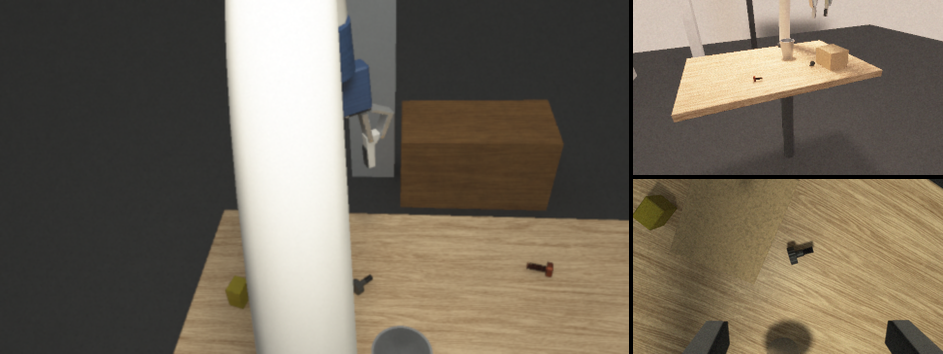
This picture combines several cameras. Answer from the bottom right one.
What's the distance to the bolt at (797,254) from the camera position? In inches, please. About 12 in.
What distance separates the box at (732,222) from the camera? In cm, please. About 23 cm.
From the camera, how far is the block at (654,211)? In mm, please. About 258 mm.
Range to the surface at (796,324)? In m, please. About 0.36 m.
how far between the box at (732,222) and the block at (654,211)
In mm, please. About 102 mm.
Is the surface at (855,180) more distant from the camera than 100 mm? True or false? True.
